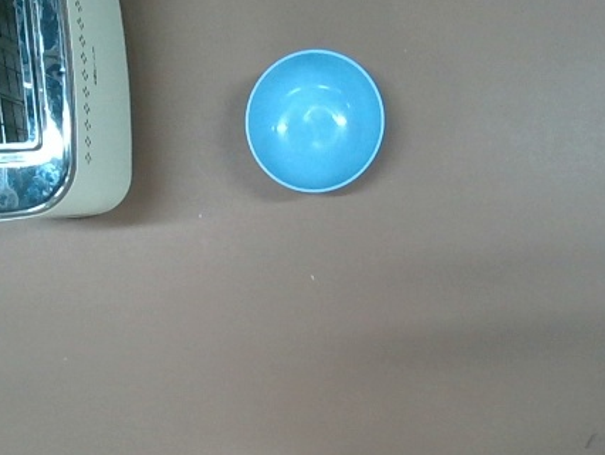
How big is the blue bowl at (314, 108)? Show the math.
Real span ≈ 13.8 cm
Edges: (315, 50), (315, 192)
Span in pixels = 192 - 50 = 142 px
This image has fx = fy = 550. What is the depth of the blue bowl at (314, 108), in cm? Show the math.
Distance from the camera = focal length × real span / span in pixels = 550 × 13.8 / 142 = 53.5 cm
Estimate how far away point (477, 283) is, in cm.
60.1
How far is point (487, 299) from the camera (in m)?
0.603
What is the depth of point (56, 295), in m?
0.617
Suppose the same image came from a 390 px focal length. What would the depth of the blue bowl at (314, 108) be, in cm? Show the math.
Distance from the camera = focal length × real span / span in pixels = 390 × 13.8 / 142 = 37.9 cm
